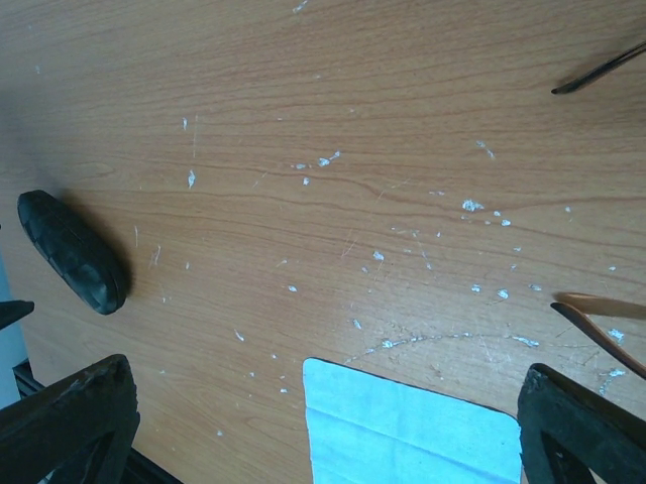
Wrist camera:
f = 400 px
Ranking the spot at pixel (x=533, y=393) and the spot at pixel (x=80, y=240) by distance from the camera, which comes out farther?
the spot at pixel (x=80, y=240)
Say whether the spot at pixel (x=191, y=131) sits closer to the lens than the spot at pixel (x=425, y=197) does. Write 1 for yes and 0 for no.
0
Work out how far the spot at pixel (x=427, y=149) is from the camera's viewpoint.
18.6 centimetres
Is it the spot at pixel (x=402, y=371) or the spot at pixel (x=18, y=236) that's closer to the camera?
the spot at pixel (x=402, y=371)
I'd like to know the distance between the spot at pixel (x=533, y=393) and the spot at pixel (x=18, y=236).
58.7 centimetres
